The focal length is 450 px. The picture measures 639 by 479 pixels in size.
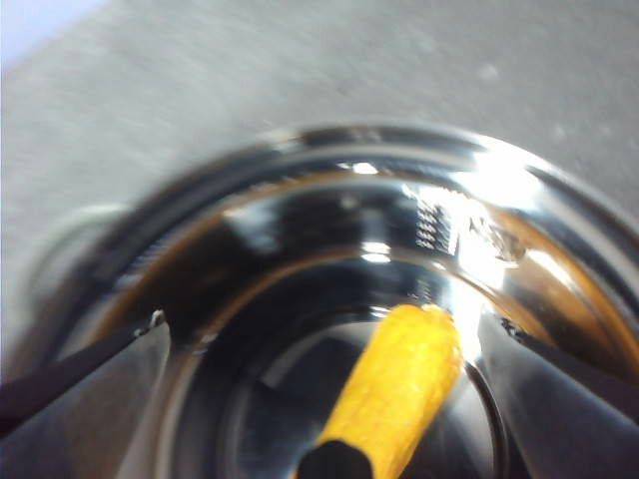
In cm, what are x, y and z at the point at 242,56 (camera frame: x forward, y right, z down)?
(43.1, -8.1, -17.4)

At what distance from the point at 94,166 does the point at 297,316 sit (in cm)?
26.9

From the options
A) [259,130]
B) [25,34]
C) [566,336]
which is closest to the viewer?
[566,336]

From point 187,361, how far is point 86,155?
0.913 feet

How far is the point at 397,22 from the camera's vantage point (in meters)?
0.418

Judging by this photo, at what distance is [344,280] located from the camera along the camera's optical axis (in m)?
0.223

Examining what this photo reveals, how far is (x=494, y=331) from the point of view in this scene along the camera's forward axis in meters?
0.122

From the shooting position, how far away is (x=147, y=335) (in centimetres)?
11.3

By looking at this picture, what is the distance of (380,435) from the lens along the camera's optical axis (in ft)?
0.577

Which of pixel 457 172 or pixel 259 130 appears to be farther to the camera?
pixel 259 130

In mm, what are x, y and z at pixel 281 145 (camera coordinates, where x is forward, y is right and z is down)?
(189, -19, -39)

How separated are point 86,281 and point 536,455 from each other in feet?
0.535

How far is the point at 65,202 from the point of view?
37.7 cm

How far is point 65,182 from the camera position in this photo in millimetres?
389

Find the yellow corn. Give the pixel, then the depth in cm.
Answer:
[399, 390], 18.2 cm

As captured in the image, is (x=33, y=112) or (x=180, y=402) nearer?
(x=180, y=402)

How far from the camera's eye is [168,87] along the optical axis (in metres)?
0.427

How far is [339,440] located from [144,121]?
0.343m
